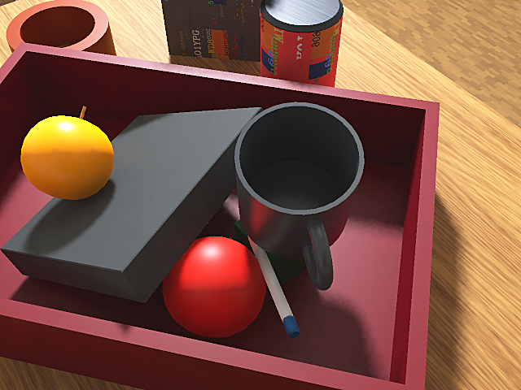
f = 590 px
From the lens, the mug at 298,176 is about 0.443 m away.
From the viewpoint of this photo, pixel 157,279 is 0.379 m away.
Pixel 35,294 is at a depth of 0.455 m.
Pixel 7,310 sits 0.366 m from the camera.
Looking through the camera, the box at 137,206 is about 0.411 m away.
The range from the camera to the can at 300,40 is 0.506 m.
